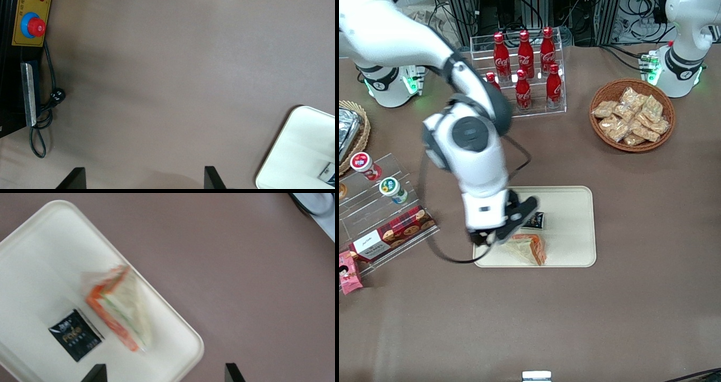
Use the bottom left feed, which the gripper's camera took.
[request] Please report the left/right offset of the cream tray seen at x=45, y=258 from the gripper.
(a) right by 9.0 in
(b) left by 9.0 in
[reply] (b) left by 9.0 in
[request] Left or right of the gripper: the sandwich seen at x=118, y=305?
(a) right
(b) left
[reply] (b) left
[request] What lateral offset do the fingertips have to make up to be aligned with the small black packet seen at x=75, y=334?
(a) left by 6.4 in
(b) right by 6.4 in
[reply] (a) left by 6.4 in
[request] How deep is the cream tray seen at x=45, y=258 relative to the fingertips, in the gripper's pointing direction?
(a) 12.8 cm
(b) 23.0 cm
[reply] (b) 23.0 cm
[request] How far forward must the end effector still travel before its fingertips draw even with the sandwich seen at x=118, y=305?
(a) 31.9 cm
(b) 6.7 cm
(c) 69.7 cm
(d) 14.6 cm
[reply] (d) 14.6 cm
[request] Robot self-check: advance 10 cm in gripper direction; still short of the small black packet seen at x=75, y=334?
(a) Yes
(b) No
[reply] (a) Yes
